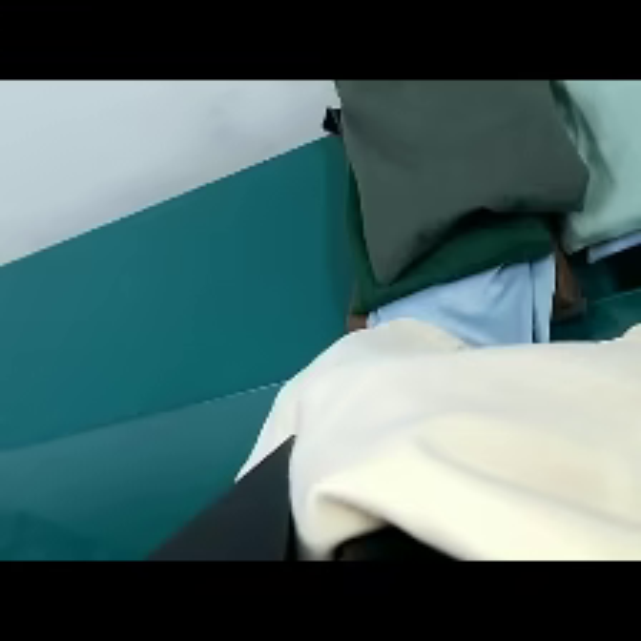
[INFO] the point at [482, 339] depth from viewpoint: 49.9 cm.
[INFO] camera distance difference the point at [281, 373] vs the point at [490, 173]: 10.6 cm.
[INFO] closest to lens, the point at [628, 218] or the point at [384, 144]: The point at [628, 218].
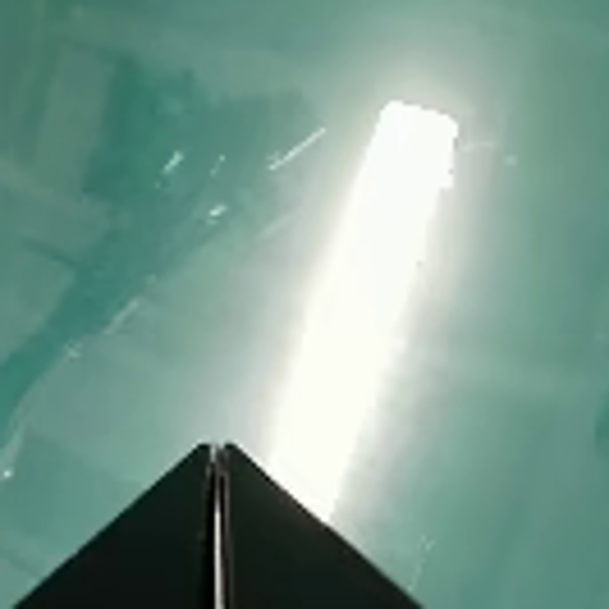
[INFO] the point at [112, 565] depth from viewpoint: 11.9 cm.
